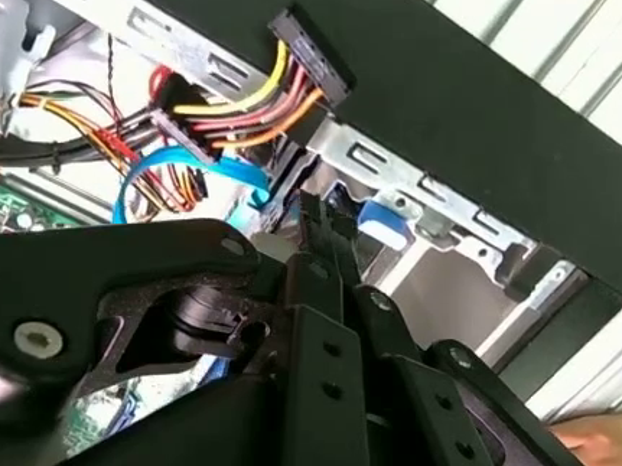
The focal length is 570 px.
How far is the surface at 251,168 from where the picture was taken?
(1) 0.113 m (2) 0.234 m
2
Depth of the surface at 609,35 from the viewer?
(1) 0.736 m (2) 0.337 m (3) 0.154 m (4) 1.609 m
2
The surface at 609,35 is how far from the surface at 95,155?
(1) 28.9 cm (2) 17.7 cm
1
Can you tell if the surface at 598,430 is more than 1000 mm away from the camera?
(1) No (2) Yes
1
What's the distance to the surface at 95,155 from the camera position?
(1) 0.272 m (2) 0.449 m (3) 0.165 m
1
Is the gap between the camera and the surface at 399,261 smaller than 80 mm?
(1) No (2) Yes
1
